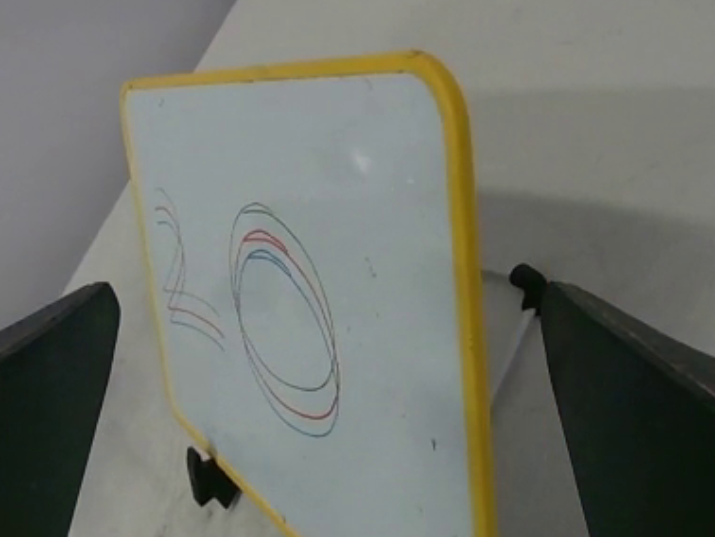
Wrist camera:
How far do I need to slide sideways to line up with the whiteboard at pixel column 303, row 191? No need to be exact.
It's 1 cm to the left.
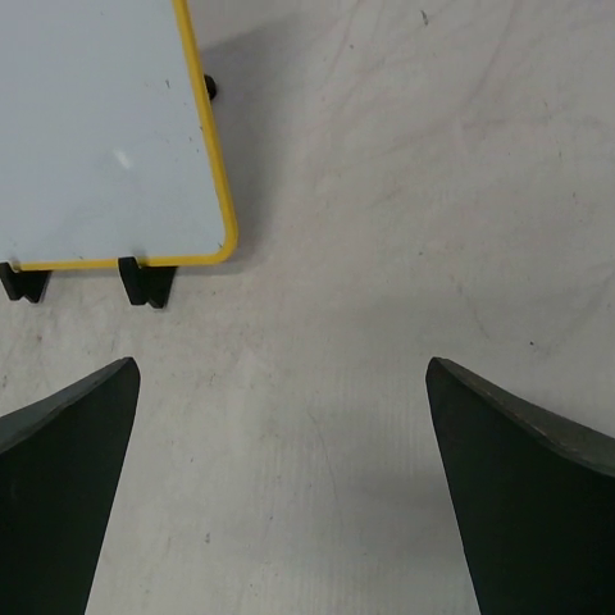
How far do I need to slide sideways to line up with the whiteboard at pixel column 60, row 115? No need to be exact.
It's 14 cm to the left.
